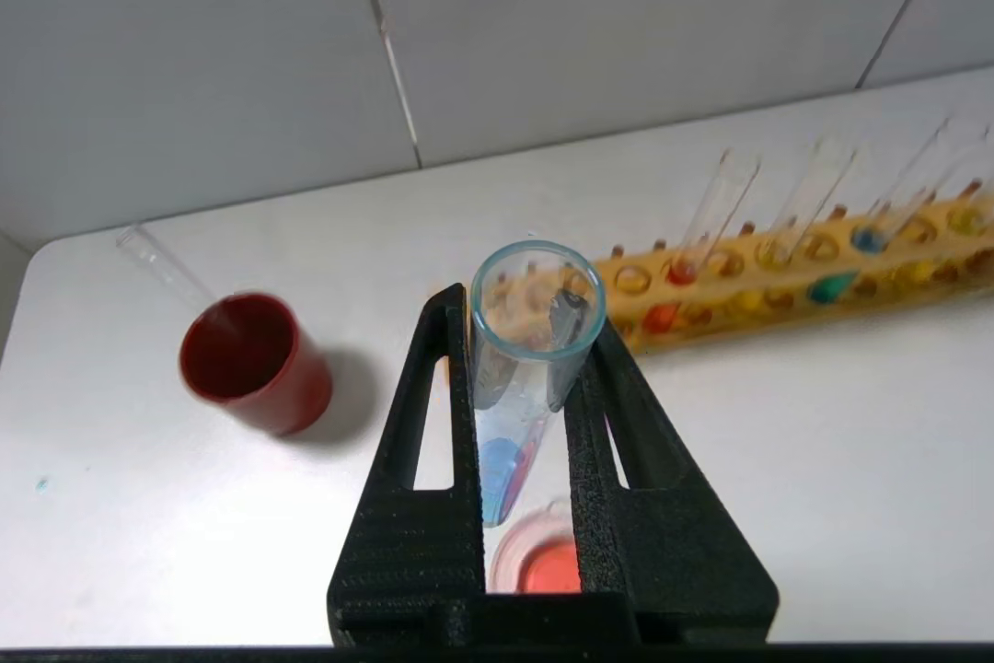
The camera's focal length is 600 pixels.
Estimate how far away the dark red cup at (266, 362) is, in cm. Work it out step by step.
Real size: about 11.1 cm
Edges: (192, 323), (330, 397)
Apparent size = sqrt((330 - 192)^2 + (397 - 323)^2) = 157 px
Distance = focal length * real size / apparent size = 600 * 11.1 / 157 = 42.4 cm
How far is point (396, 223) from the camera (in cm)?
54.0
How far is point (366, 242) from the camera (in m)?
0.535
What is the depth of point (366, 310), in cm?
50.1
